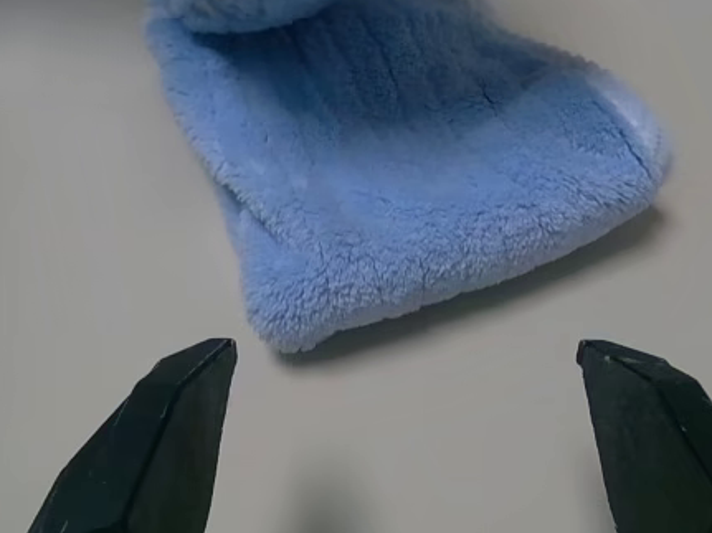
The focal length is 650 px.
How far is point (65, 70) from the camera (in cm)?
25.8
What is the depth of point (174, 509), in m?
0.091
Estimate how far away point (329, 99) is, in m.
0.221
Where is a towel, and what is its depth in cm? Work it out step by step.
Pixel: (405, 152)
Edges: (209, 169), (550, 48)
Span in the image = sqrt((550 - 209)^2 + (169 - 48)^2) = 362 px
Real span: about 12.3 cm
Depth = focal length * real span / span in the image = 650 * 12.3 / 362 = 22.1 cm
